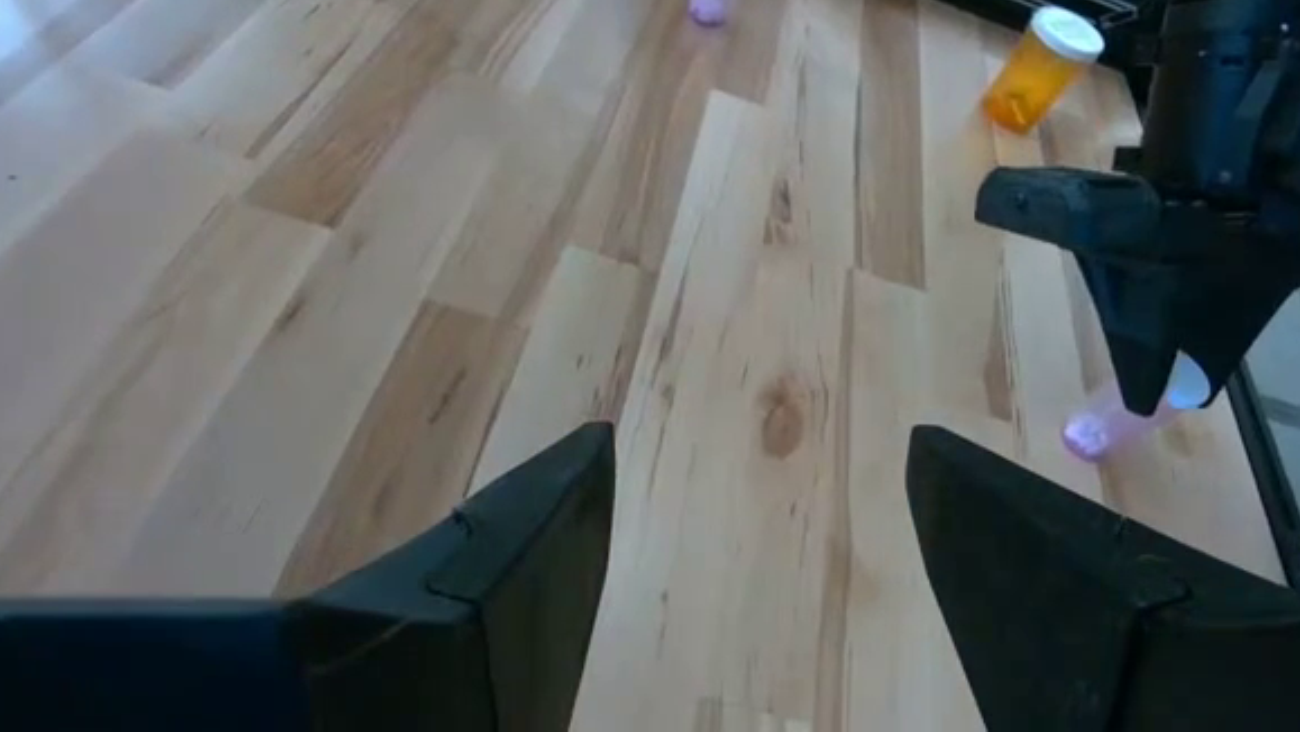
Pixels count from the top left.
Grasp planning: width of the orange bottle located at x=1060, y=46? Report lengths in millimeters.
41
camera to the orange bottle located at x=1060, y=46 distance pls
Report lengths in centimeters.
43.9
